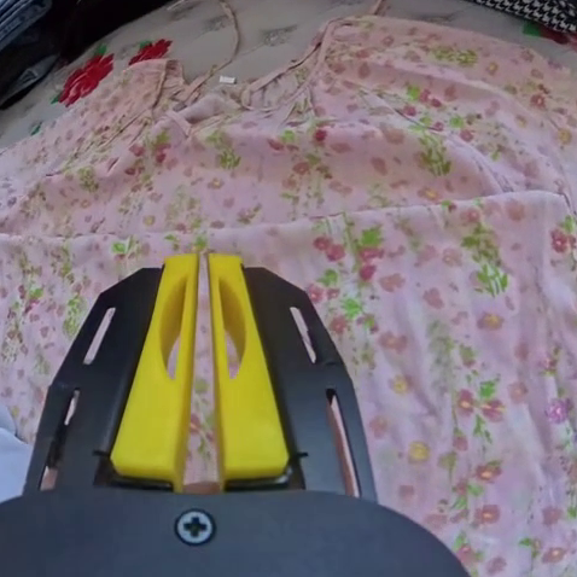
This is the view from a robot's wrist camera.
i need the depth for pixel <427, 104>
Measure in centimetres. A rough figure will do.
about 29 cm

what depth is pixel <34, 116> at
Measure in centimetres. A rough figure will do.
about 51 cm

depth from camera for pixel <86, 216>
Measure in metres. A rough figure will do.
about 0.35 m

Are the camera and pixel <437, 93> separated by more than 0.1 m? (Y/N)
Y

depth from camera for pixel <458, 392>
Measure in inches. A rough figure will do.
about 8 in

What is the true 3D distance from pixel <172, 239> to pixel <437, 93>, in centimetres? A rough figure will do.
about 29 cm

